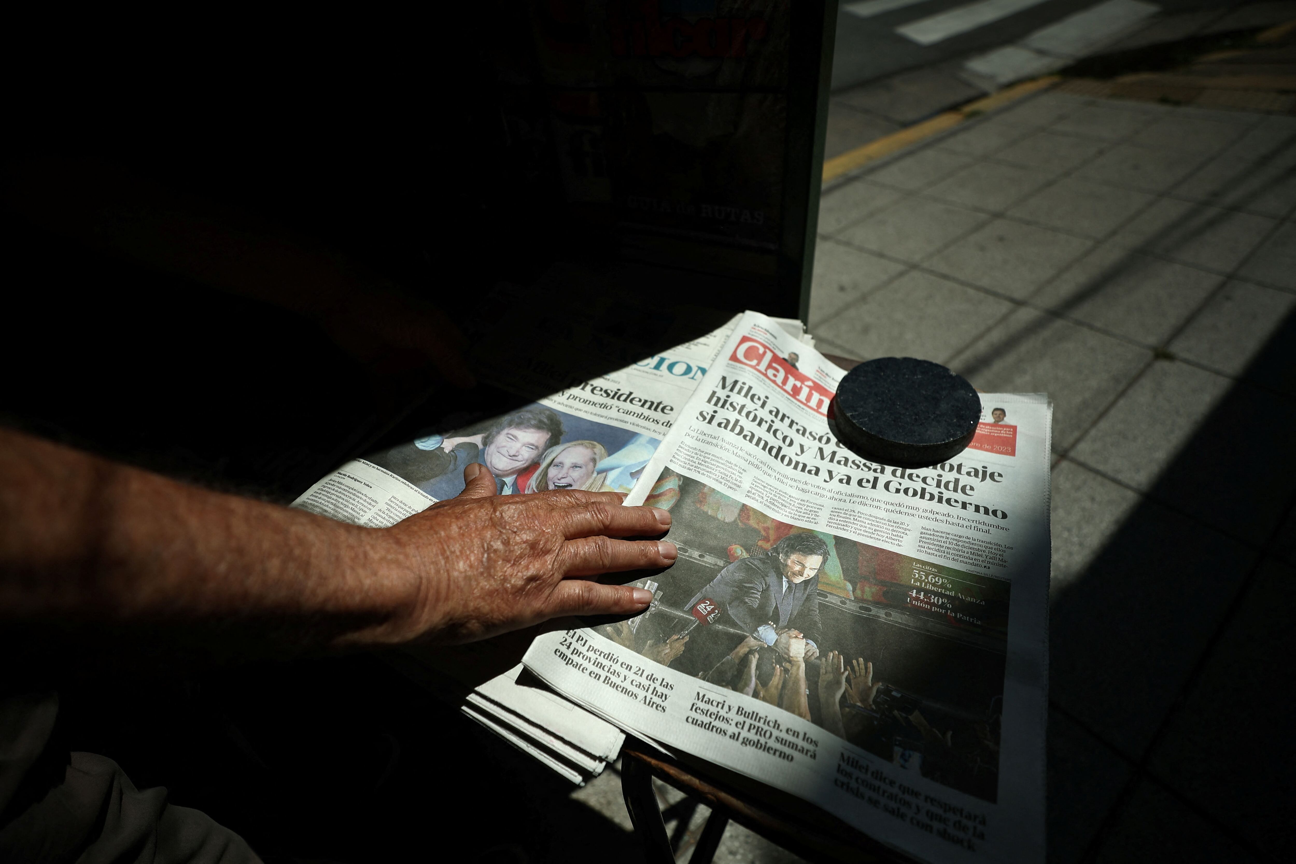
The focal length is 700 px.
Q: Say whether the spot at pixel (455, 446) sits closer to the lens than the spot at pixel (871, 689) does. Reply YES or NO.
A: NO
Q: how far is it the spot at pixel (673, 155) to the circular stone disc at (905, 412)
A: The Euclidean distance from the spot at pixel (673, 155) to the circular stone disc at (905, 412) measures 31.6 centimeters.
Q: Report the depth value at the circular stone disc.
A: Seen from the camera, the circular stone disc lies at a depth of 59.8 centimeters.
Q: Please report the distance between the lens and the spot at pixel (673, 155).
A: The spot at pixel (673, 155) is at a depth of 65.4 centimeters.
Q: What's the range from the camera to the spot at pixel (126, 231)?
A: The z-distance from the camera to the spot at pixel (126, 231) is 62.8 centimeters.
